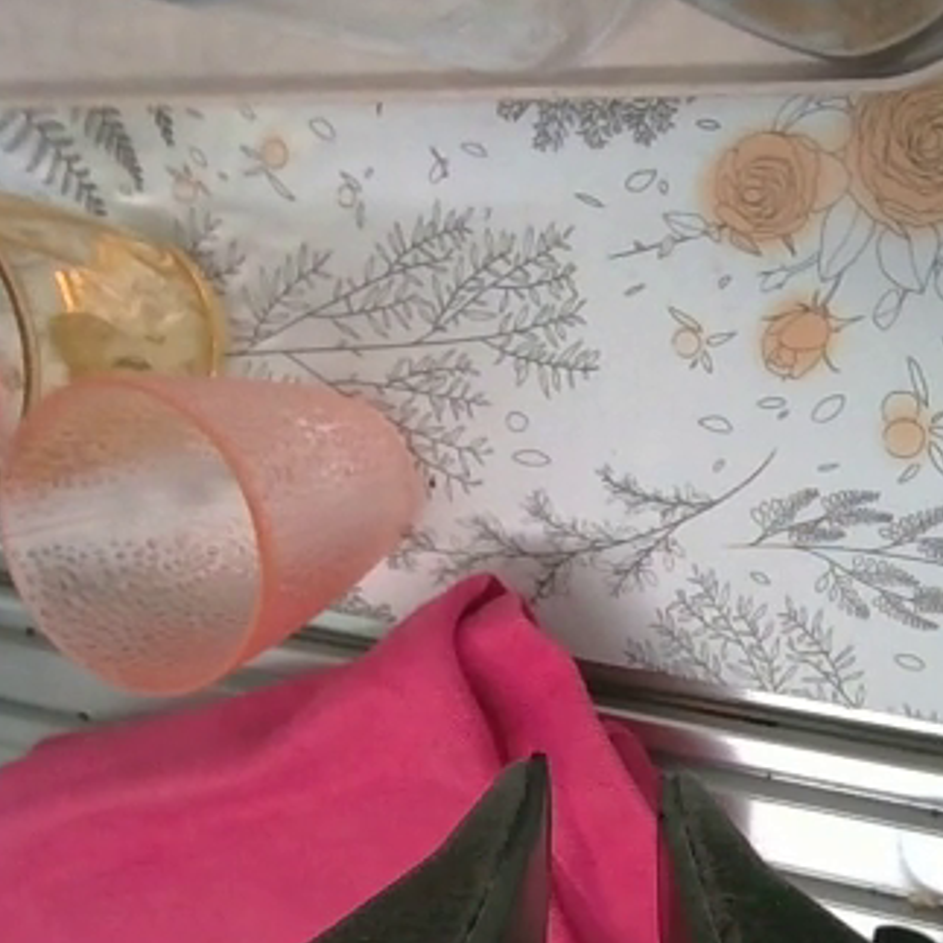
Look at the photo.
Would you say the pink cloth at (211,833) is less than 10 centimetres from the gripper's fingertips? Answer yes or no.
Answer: No
